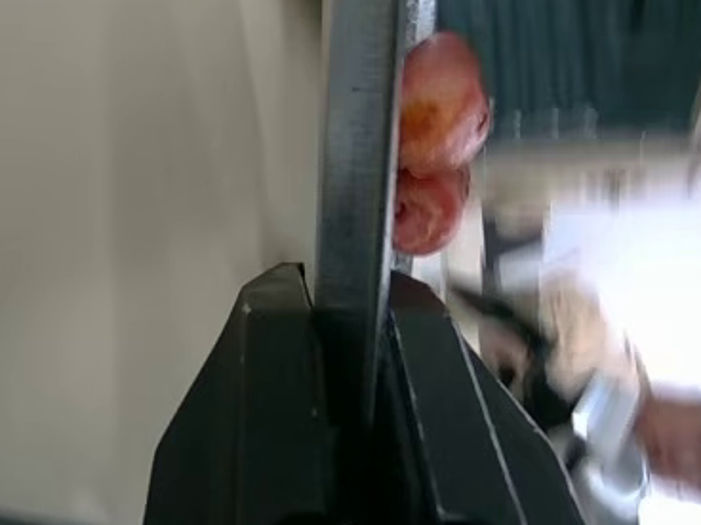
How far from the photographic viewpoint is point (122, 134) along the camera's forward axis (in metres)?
0.181

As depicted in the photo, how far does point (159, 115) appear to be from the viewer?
0.194m

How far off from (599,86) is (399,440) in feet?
1.246

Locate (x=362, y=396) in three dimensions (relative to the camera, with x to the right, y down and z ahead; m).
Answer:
(0.001, 0.012, 0.069)

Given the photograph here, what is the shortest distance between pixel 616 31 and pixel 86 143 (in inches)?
11.06

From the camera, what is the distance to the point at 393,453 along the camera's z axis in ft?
0.213

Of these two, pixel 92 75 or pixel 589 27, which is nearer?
pixel 92 75

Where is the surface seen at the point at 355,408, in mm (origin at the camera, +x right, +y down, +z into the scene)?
(0, 13, 70)

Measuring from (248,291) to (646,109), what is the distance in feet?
1.274

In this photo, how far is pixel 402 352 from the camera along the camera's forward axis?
7.0cm

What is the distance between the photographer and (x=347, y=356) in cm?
7.1

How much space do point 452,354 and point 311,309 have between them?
0.047 feet

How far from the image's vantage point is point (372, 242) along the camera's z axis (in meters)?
0.068

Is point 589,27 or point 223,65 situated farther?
point 589,27

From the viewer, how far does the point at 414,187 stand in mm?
142

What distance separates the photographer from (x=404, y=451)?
0.063 metres

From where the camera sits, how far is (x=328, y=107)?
0.070 metres

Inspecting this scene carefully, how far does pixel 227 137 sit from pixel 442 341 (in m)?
0.171

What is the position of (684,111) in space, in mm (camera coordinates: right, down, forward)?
(175, -80, 411)
